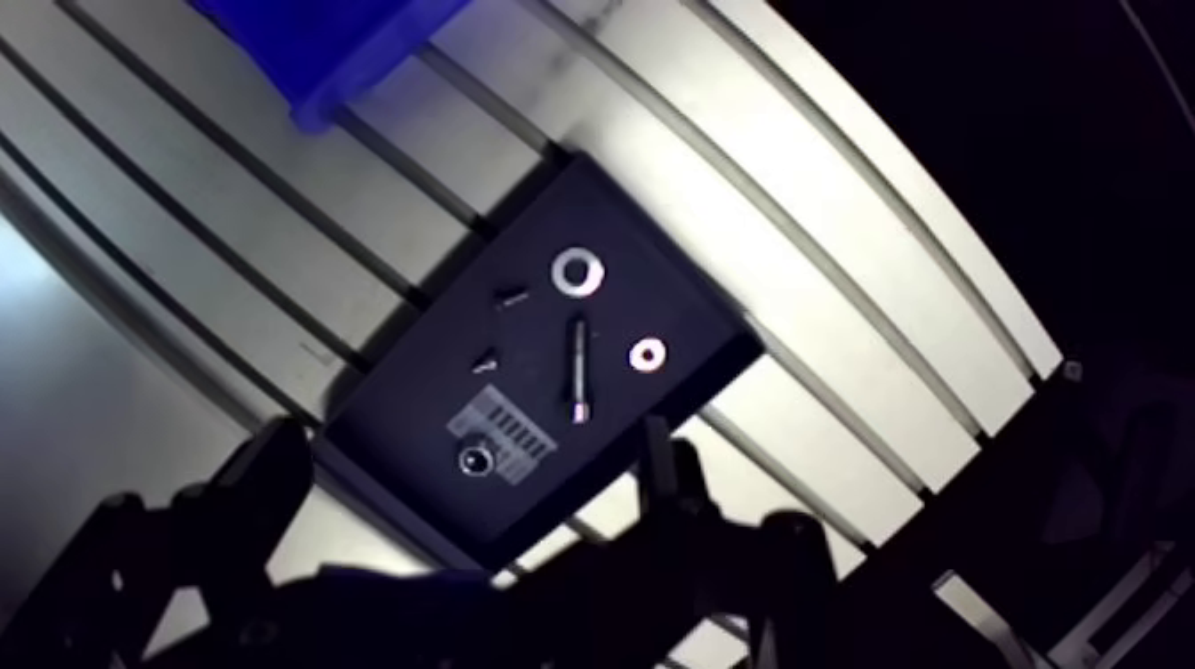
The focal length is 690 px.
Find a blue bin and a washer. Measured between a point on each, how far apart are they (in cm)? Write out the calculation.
Blue bin: pixel (326, 45), depth ≈ 29.1 cm
Washer: pixel (578, 253), depth ≈ 32.1 cm
Offset in the image plane ≈ 16.1 cm
Depth offset = 32.1 - 29.1 = 3.0 cm
Straight-line distance = √(offset in the image plane² + depth offset²) = √(16.1² + 3.0²) = 16.4 cm
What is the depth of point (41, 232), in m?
0.318
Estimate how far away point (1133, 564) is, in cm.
162.1
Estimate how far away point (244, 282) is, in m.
0.335
